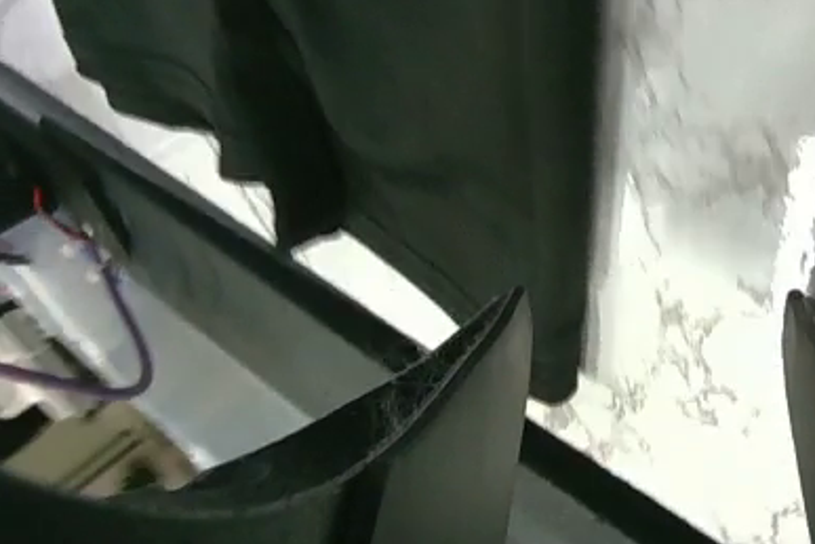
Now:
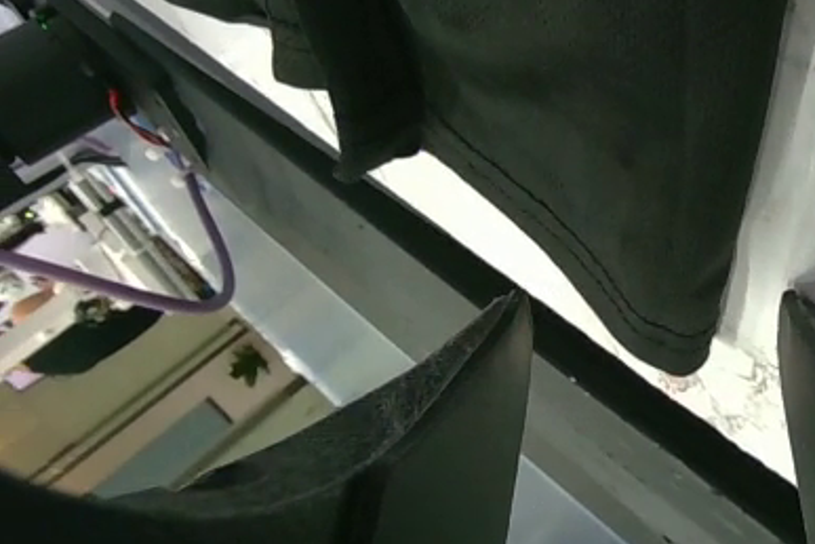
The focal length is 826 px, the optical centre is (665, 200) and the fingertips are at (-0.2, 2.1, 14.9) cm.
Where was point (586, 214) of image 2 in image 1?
[475, 277]
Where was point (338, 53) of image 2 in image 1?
[278, 156]
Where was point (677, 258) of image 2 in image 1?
[542, 306]
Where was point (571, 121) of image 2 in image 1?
[461, 207]
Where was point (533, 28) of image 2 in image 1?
[430, 140]
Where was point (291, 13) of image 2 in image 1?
[238, 125]
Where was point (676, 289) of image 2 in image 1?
[544, 333]
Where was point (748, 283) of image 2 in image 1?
[599, 324]
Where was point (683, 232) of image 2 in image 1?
[544, 284]
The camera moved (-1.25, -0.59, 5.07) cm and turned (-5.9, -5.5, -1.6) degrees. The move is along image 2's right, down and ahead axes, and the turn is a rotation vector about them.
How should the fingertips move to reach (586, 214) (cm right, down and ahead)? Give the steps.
Same point in image 1: (475, 277)
Lens distortion: small
Corrected for the turn = (475, 277) rotated by (5.9, 5.5, 1.6) degrees = (557, 187)
Parallax in x = 557 - 586 = -29 px
Pixels from centre = 557 - 665 = -108 px
Depth = (focal length × move right - pixels from centre × move ahead) / parallax = (826 × (-1.25) - (-108) × 5.07) / (-29) = (-1032.5 - (-547.56)) / (-29) = -484.94 / (-29) = 16.7 cm
Right of the camera = (x - centre x) × depth / focal length = (586 - 665) × 16.7 / 826 = -1.6 cm
Down from the camera = (y - centre y) × depth / focal length = (214 - 200) × 16.7 / 826 = 0.3 cm
Offset = (right, down, depth) - fingertips = (-1.6, 0.3, 16.7) - (-0.2, 2.1, 14.9) = (-1.4, -1.8, 1.8) cm
If I closed now, would that point be between the fingertips? no
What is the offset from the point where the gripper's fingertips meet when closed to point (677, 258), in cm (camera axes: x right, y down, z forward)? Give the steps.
Same point in image 1: (542, 306)
Lens distortion: small
Corrected for the turn = (542, 306) rotated by (5.9, 5.5, 1.6) degrees = (621, 217)
Parallax in x = 621 - 677 = -56 px
Pixels from centre = 621 - 665 = -44 px
Depth = (focal length × move right - pixels from centre × move ahead) / parallax = (826 × (-1.25) - (-44) × 5.07) / (-56) = (-1032.5 - (-223.08)) / (-56) = -809.42 / (-56) = 14.5 cm
Right of the camera = (x - centre x) × depth / focal length = (677 - 665) × 14.5 / 826 = 0.2 cm
Down from the camera = (y - centre y) × depth / focal length = (258 - 200) × 14.5 / 826 = 1.0 cm
Offset = (right, down, depth) - fingertips = (0.2, 1.0, 14.5) - (-0.2, 2.1, 14.9) = (0.4, -1.1, -0.4) cm
If I closed now, would that point be between the fingertips? maybe
